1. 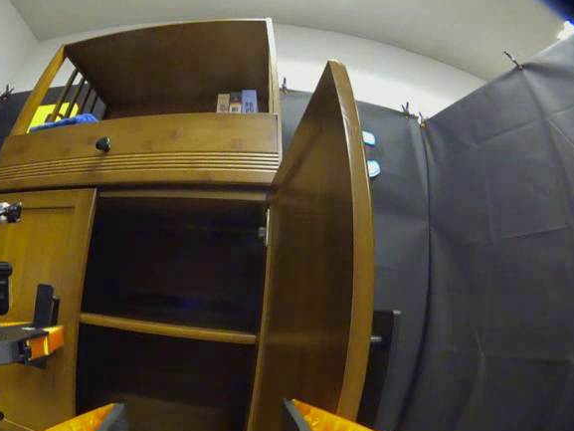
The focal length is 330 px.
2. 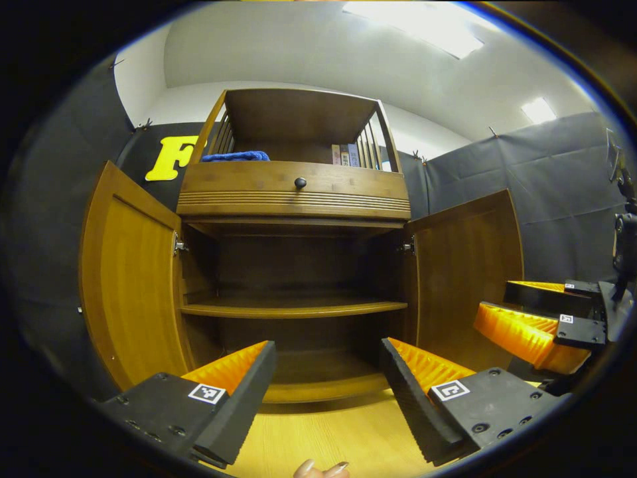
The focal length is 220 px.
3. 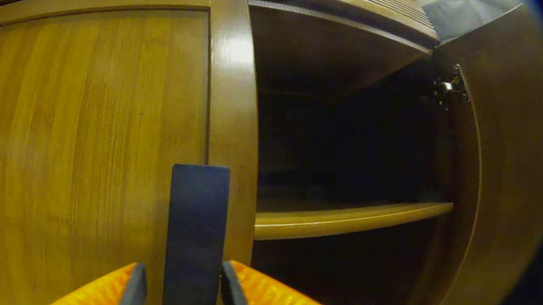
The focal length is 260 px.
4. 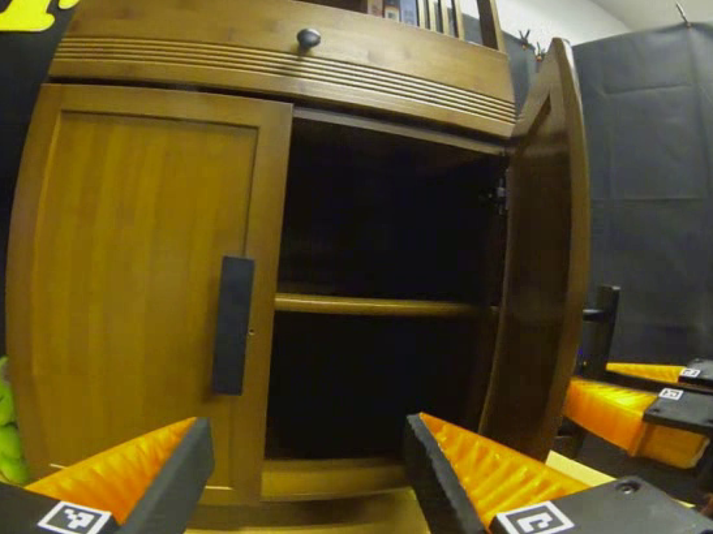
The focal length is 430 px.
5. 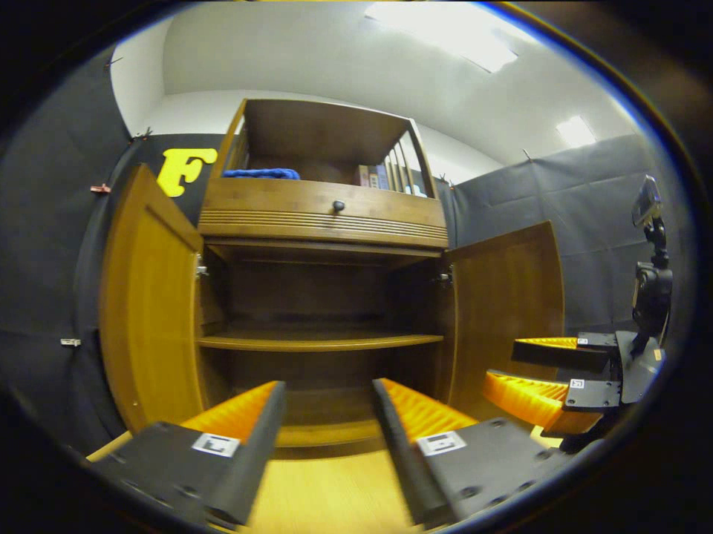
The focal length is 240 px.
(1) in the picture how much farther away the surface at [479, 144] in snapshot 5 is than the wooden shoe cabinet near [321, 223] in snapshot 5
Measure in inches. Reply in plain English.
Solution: From the viewpoint, the surface at [479, 144] in snapshot 5 is farther than the wooden shoe cabinet near [321, 223] in snapshot 5 by approximately 59.9 in.
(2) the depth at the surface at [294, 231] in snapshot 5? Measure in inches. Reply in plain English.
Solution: The distance between the lens and the surface at [294, 231] in snapshot 5 is 17.8 in.
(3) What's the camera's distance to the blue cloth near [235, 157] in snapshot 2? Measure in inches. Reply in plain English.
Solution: The z-distance from the camera to the blue cloth near [235, 157] in snapshot 2 is 19.9 in.
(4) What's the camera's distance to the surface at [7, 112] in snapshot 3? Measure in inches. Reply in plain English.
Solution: The estimated depth of the surface at [7, 112] in snapshot 3 from the camera is 4.4 in.
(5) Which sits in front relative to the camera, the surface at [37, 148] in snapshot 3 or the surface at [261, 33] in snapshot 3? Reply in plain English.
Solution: Out of the surface at [37, 148] in snapshot 3 and the surface at [261, 33] in snapshot 3, closest to the camera is the surface at [37, 148] in snapshot 3.
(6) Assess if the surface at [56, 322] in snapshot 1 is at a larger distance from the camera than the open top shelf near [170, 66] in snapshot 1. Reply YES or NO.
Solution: NO
